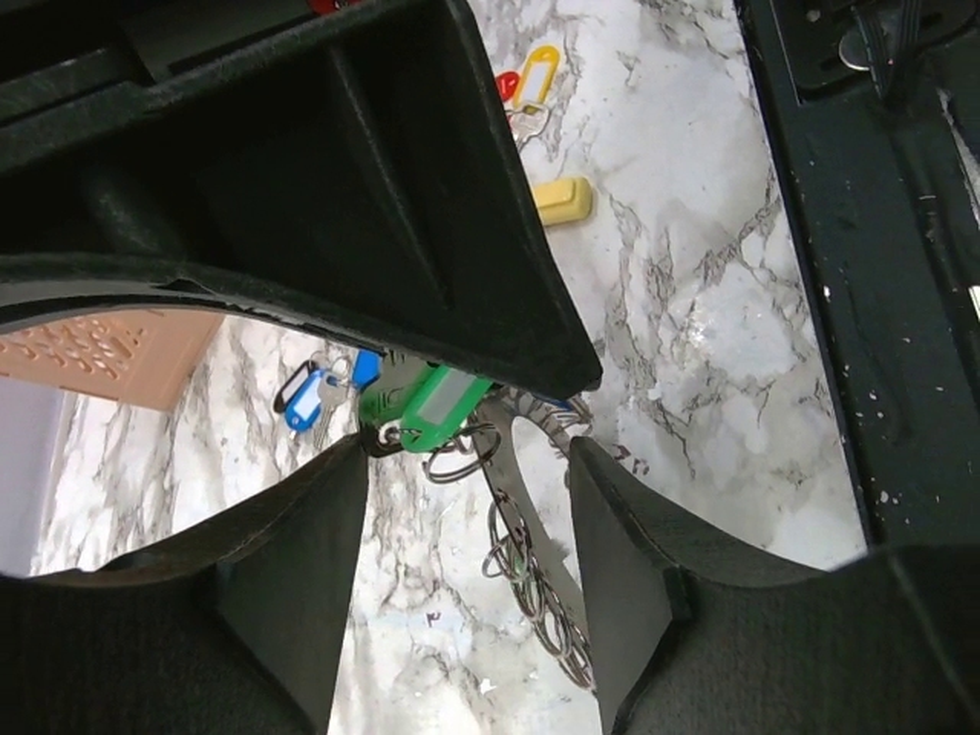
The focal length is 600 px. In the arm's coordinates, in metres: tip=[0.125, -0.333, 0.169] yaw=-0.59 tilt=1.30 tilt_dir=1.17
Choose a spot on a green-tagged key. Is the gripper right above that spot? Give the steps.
Green-tagged key: at (450, 394)
Going straight down, the gripper lands at: (467, 451)
Offset right in the image ≈ 0.009 m (measured in the arm's xy plane; from this camera angle, the point appears left of the landing spot)
Offset up in the image ≈ 0.008 m
Image right, in the arm's axes = (cos(yaw), sin(yaw)) = (cos(-0.59), sin(-0.59)) = (0.831, -0.556)
Image up, in the arm's axes = (-sin(yaw), cos(yaw)) = (0.556, 0.831)
Move = offset right * image right + offset up * image up = 0.009 * (0.831, -0.556) + 0.008 * (0.556, 0.831) = (0.012, 0.002) m
New position = tip + move = (0.125, -0.333) + (0.012, 0.002) = (0.137, -0.331) m
Distance to move = sqrt(0.012^2 + 0.002^2) = 0.012 m
Lined up (within 0.02 m)? 0.012 < 0.02, so yes
